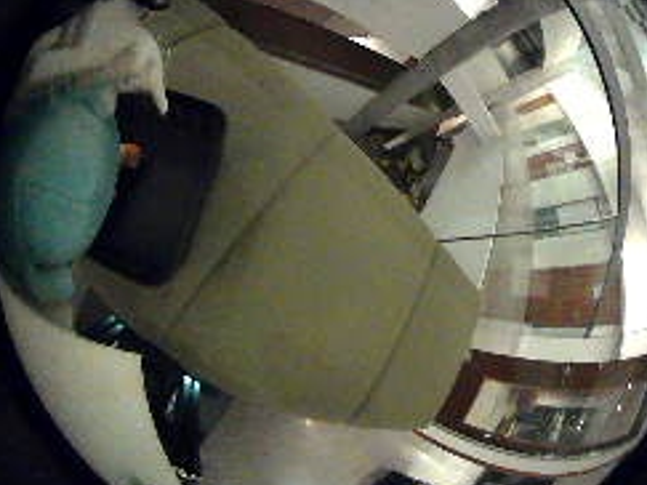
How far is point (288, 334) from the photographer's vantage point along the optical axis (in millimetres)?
457

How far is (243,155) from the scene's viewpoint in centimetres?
42.8

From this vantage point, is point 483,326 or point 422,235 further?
point 483,326

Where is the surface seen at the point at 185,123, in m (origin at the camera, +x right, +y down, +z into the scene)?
(-0.294, -0.227, 0.318)

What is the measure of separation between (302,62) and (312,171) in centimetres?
428.1

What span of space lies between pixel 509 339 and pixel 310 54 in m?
5.65

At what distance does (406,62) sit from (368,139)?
234.6 cm

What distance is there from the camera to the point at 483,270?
193.6cm

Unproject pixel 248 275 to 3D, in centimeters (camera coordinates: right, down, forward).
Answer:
(-16.4, 7.5, 43.0)

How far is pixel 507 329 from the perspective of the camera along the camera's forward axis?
140.9 centimetres

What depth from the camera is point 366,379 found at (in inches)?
21.32

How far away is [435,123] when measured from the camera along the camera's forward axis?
4.63 meters

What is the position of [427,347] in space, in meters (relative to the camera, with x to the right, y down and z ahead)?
(0.382, 0.418, 0.658)

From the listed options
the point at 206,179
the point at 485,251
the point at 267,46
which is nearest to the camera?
the point at 206,179

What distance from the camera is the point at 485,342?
4.922 ft

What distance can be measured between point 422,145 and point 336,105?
8.799 feet

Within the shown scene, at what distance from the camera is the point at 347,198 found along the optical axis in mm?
545

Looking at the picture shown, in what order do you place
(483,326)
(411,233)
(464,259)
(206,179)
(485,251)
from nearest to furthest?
(206,179) → (411,233) → (483,326) → (485,251) → (464,259)

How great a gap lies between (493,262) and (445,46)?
3968 millimetres

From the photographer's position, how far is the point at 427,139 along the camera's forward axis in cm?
480.9

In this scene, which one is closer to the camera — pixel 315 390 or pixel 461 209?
pixel 315 390

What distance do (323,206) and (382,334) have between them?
0.42 m

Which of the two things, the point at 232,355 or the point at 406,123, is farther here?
the point at 406,123
